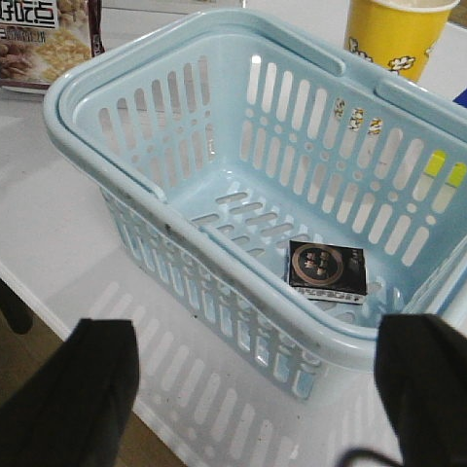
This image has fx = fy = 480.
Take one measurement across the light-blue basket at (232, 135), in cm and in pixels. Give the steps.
Physical span ~ 25.8 cm
Opposite edges: (177, 298), (372, 65)
Apparent span = sqrt((372 - 177)**2 + (298 - 65)**2) = 304 px
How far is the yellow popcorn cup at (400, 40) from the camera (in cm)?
51.2
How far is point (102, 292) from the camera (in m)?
0.456
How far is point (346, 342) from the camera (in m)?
0.236
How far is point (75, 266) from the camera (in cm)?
47.2
